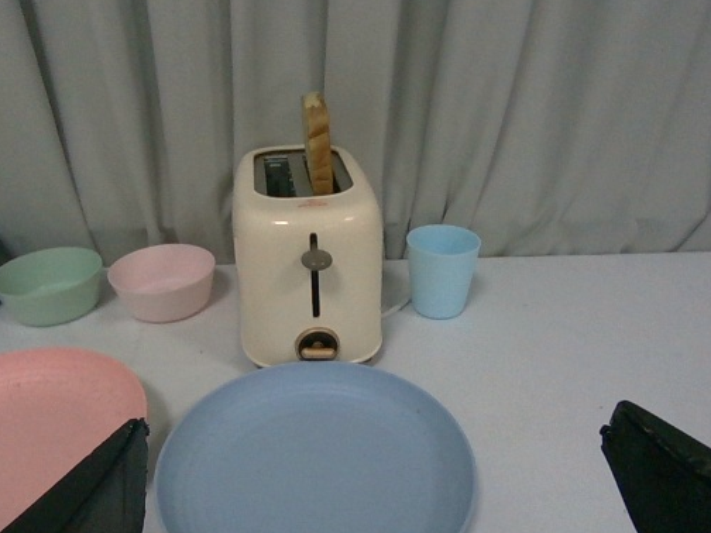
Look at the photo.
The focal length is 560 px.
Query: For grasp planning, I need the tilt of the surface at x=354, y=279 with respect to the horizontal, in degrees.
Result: 85
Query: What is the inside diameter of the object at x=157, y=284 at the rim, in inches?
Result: 4
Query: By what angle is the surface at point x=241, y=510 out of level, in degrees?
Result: 2
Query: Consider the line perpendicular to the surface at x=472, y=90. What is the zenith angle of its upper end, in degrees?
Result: 83
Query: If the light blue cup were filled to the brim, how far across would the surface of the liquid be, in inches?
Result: 3
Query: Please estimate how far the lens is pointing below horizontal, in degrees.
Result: 27
